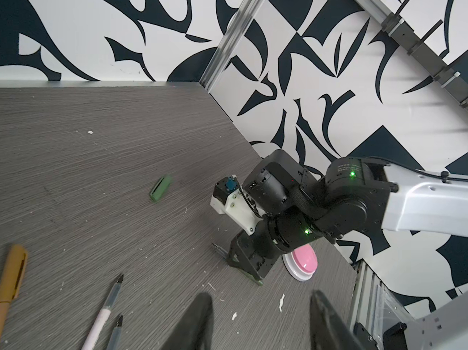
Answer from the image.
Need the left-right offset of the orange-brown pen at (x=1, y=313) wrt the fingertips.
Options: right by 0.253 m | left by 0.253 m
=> left by 0.253 m
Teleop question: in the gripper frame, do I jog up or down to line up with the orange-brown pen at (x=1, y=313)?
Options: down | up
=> down
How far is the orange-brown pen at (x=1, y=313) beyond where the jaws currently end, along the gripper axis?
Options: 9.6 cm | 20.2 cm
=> 9.6 cm
